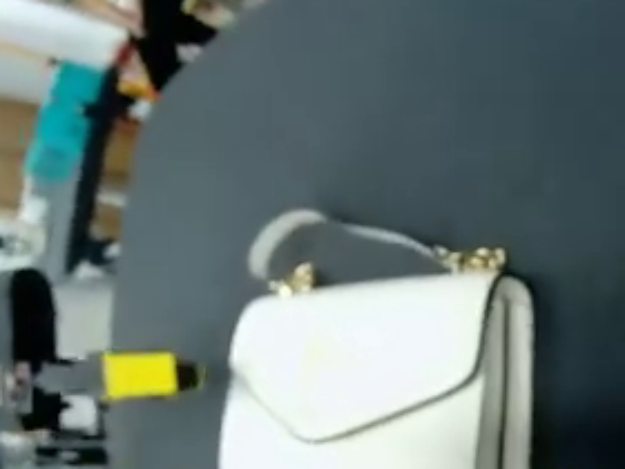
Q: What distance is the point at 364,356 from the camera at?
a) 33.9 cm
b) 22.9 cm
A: b
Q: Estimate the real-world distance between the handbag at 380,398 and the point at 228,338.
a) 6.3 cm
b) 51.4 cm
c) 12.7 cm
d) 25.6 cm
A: d
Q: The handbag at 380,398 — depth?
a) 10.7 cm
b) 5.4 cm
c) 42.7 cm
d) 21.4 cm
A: d
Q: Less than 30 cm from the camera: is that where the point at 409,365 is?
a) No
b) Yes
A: b
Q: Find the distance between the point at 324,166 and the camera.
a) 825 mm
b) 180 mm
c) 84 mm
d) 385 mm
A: d
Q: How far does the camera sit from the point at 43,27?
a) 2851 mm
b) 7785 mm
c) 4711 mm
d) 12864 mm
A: a
